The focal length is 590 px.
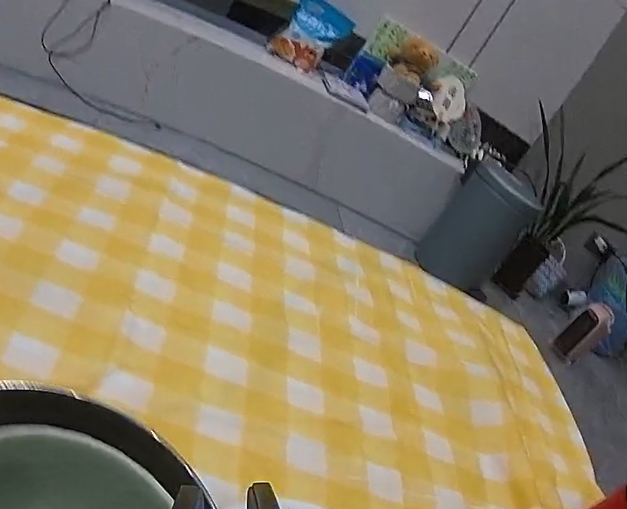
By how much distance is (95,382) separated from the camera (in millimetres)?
321

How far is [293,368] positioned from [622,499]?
28.3 centimetres

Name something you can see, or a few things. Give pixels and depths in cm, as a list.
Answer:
- green-lined bowl (42, 503): 17.1 cm

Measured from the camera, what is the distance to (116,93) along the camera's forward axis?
162.4cm

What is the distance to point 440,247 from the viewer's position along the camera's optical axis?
72.50 inches

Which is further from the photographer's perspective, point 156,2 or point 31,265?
point 156,2

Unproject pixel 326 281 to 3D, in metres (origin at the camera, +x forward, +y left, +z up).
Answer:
(0.564, -0.013, -0.026)

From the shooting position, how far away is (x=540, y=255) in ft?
6.811

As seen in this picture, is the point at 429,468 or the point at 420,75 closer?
the point at 429,468

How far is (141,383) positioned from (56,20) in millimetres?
1503

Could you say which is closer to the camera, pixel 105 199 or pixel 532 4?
pixel 105 199

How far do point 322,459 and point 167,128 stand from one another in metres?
1.494

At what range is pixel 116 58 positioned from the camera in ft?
5.158

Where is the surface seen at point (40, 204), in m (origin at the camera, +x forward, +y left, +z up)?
(0.430, 0.213, 0.045)

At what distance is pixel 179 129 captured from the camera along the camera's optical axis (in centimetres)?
171.2

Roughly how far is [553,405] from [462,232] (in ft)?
3.902

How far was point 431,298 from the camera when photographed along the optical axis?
669 millimetres

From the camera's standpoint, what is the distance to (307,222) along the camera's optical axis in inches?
25.63
